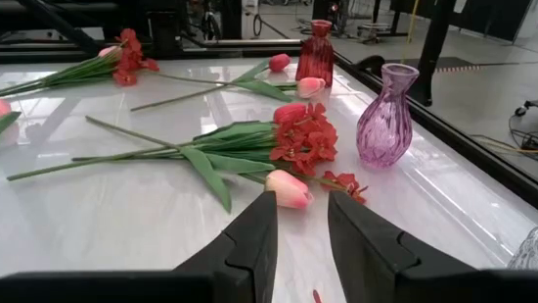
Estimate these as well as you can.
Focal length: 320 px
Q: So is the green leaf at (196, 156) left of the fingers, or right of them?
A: left
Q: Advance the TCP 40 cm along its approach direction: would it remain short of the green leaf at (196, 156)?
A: no
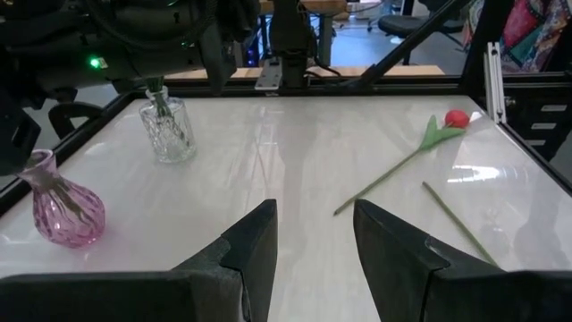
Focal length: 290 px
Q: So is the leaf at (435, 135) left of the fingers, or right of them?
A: right
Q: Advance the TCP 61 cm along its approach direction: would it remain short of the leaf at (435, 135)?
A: no
